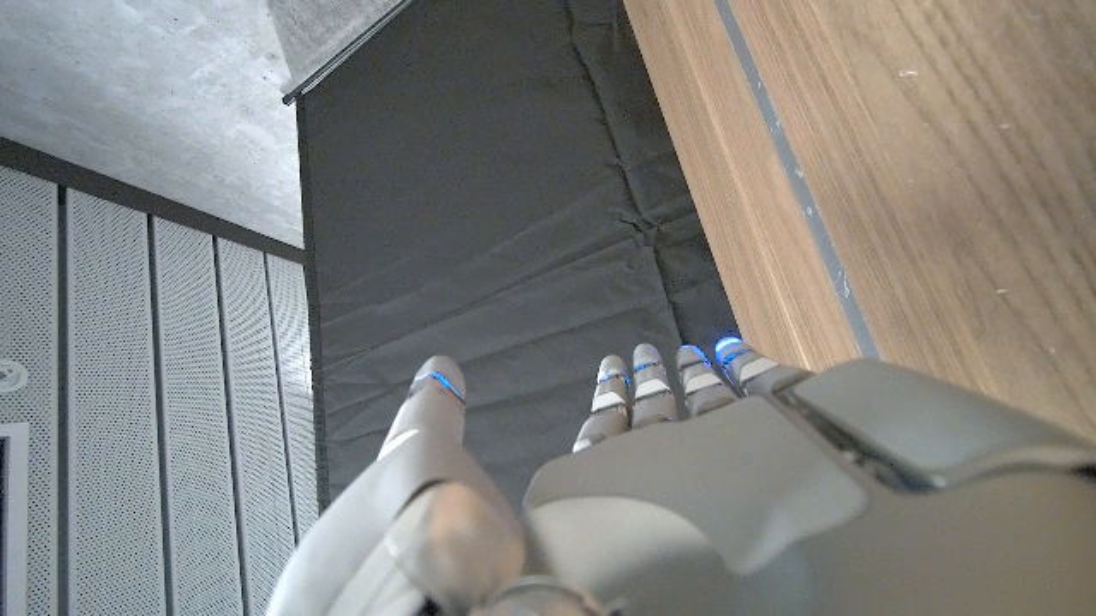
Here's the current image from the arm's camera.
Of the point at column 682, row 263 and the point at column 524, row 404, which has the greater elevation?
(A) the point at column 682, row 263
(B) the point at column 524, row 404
B
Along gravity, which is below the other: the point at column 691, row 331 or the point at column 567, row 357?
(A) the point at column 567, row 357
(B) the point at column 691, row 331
B
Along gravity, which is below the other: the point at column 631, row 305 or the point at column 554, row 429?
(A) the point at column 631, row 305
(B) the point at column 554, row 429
A
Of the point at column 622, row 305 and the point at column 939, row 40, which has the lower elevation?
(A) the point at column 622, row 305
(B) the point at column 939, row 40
B
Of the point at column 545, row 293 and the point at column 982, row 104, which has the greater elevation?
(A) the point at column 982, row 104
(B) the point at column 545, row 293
B
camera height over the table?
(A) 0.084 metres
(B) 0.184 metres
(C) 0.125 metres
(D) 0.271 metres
C
